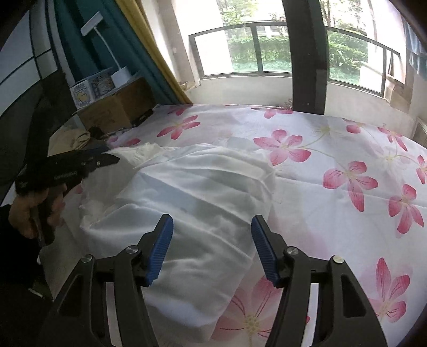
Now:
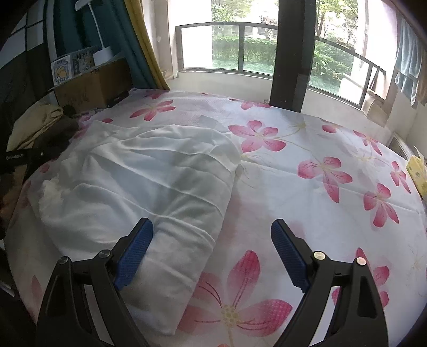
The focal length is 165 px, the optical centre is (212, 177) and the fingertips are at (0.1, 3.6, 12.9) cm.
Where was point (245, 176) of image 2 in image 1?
[271, 191]
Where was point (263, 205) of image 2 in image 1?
[288, 220]
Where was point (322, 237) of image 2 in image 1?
[344, 249]
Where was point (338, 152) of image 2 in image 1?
[363, 154]
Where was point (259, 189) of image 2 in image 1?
[284, 203]
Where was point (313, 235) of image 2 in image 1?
[335, 247]
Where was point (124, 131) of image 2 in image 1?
[152, 153]
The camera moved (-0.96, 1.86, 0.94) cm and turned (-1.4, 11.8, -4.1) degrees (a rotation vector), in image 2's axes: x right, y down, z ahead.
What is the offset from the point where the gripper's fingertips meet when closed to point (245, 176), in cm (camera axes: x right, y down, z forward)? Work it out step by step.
Same point in image 1: (271, 191)
Lens distortion: too large to triangulate
Depth ≈ 20.2 cm
Right of the camera = (x − centre x) × depth / focal length = (245 − 212) × 20.2 / 165 = 4.0 cm
Down from the camera = (y − centre y) × depth / focal length = (176 − 177) × 20.2 / 165 = -0.1 cm
Offset = (right, down, depth) − fingertips = (4.0, -0.1, 20.2) − (0.1, 3.6, 12.9) = (3.9, -3.7, 7.3) cm
Would closing now pinch that exact spot? no
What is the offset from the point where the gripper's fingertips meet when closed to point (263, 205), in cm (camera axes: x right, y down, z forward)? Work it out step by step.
Same point in image 1: (288, 220)
Lens distortion: too large to triangulate
Depth ≈ 17.2 cm
Right of the camera ≈ 5.6 cm
Down from the camera ≈ 3.1 cm
Offset = (right, down, depth) − fingertips = (5.6, 3.1, 17.2) − (0.1, 3.6, 12.9) = (5.5, -0.5, 4.3) cm
Would closing now pinch that exact spot? no
